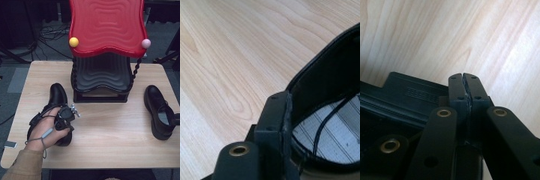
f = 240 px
For the point at (341, 156) versus the point at (249, 124), closer to the camera is the point at (341, 156).
The vector from the point at (249, 124) to the point at (247, 163) has a length of 18.0 cm.
From the lens, the point at (187, 47) is about 31.3 cm away.
Straight-line distance, the point at (329, 93) to the point at (341, 156): 5.1 cm.
The point at (247, 163) is at a depth of 6.5 cm.
The 3D distance between the point at (187, 47) and the point at (235, 88) comes to 9.4 cm.
